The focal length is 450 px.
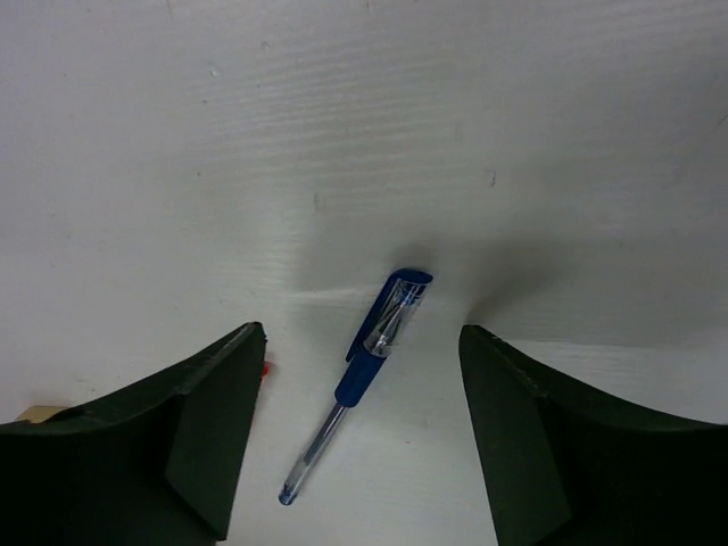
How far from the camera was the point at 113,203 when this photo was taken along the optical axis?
0.17 metres

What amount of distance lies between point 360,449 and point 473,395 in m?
0.08

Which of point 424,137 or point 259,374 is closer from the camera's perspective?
point 424,137

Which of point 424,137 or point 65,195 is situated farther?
point 65,195

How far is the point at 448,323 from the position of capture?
6.00 inches

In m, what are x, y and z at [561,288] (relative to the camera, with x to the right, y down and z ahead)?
(0.061, 0.005, 0.136)

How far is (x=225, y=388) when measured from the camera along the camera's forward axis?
112 millimetres

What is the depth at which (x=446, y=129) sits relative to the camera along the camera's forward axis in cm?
12.2

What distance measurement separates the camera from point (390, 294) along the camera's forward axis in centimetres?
14.6

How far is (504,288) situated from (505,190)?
0.105 ft

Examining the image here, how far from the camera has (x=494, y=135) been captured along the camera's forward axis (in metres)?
0.12

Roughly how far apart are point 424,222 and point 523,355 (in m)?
0.05

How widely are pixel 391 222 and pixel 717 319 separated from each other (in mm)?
98

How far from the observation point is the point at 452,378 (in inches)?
6.42

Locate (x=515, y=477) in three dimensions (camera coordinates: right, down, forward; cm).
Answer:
(3.3, 4.4, 9.5)

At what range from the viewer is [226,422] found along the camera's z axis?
113mm

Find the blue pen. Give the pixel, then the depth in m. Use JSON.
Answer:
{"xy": [370, 353], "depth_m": 0.157}
